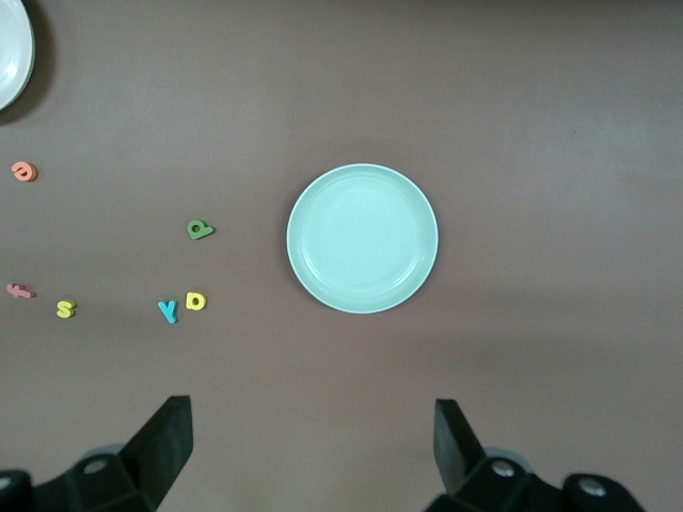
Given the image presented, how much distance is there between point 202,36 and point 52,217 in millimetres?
319

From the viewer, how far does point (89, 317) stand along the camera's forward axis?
1.931 feet

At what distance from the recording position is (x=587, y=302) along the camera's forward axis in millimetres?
575

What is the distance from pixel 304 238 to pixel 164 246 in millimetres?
196

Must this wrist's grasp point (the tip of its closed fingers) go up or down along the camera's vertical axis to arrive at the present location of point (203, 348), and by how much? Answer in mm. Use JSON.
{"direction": "down", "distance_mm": 71}

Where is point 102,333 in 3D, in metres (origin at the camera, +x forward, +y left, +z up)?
(0.592, 0.349, -0.109)

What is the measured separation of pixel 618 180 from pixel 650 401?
1.073 feet

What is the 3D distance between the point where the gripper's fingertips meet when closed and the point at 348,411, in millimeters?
474

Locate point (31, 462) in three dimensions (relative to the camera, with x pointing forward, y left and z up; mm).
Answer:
(628, 479, -314)

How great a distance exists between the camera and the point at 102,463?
0.109 meters

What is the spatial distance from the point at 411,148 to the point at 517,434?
0.445 m

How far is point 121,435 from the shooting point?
61.9 centimetres

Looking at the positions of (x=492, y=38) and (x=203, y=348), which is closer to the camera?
(x=492, y=38)

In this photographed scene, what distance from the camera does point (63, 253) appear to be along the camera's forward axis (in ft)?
1.881

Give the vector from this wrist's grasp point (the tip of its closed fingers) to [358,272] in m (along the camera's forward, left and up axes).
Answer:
(0.403, -0.030, 0.039)

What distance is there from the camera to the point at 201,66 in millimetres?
530

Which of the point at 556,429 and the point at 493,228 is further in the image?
the point at 556,429

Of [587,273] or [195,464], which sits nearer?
[587,273]

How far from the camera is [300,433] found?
0.614m

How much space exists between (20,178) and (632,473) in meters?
0.971

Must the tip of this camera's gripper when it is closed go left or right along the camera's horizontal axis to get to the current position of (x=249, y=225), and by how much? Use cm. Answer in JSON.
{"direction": "left", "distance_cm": 11.9}

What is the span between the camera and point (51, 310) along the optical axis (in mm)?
588

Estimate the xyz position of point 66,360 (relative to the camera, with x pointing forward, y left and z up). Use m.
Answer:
(0.600, 0.407, -0.150)

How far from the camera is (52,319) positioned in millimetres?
590

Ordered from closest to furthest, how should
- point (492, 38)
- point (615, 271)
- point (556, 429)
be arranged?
point (492, 38)
point (615, 271)
point (556, 429)

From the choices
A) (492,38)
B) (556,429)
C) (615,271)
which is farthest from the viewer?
(556,429)

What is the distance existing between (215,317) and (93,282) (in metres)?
0.179
